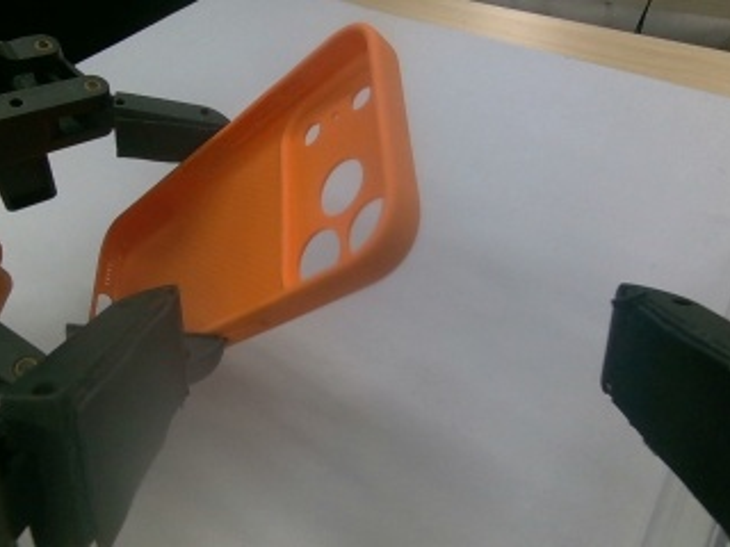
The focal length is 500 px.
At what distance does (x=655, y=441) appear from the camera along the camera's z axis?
84 millimetres

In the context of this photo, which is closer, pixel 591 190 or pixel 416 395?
pixel 416 395

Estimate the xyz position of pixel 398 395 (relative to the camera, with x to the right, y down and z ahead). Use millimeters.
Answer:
(15, 55, 225)

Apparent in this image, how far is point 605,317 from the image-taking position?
0.240 metres

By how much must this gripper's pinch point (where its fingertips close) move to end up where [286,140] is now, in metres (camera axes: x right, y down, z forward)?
(-0.030, -0.049, 0.044)

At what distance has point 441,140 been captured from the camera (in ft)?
1.113

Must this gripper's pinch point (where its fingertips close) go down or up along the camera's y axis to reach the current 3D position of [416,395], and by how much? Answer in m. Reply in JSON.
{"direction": "down", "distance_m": 0.049}

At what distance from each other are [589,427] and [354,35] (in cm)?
17.7

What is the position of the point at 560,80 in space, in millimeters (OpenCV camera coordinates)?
(144, -143, 370)

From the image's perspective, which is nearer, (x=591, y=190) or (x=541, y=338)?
(x=541, y=338)

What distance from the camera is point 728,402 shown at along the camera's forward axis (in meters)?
0.069

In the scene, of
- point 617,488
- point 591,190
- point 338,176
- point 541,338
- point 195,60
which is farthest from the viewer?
point 195,60

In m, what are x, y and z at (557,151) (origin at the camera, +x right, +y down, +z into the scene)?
(0.123, -0.078, 0.321)

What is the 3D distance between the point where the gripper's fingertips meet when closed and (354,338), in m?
0.137

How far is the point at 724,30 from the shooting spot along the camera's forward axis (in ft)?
4.151

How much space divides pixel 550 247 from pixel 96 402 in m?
0.251

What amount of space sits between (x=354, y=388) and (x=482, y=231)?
118mm

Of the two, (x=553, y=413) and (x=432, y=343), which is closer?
(x=553, y=413)

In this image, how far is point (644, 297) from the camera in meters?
0.089

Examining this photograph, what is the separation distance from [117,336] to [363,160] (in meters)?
0.079

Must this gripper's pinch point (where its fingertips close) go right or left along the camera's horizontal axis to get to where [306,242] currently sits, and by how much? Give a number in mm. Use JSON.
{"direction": "left", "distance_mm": 22}

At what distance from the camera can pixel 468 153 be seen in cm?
32.7

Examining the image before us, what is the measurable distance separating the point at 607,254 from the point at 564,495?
130mm

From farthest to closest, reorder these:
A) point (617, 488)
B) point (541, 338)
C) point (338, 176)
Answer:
point (338, 176) > point (541, 338) > point (617, 488)

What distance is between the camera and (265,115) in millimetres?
159

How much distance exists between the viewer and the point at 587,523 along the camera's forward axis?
0.186 m

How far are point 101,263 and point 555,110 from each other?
30.2cm
